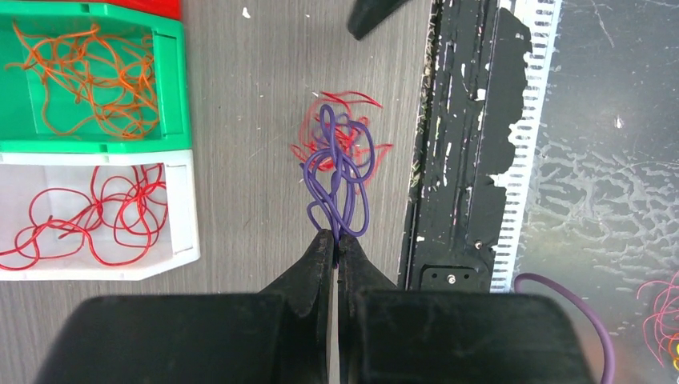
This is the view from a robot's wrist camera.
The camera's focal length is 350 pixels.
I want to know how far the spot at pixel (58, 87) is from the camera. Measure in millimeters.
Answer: Roughly 355 millimeters
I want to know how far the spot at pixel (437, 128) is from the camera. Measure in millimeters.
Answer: Roughly 391 millimeters
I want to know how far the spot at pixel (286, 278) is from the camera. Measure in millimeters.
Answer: Roughly 90 millimeters
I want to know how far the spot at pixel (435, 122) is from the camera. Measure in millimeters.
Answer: Roughly 388 millimeters
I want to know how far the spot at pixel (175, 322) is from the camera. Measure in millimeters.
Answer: Roughly 33 millimeters
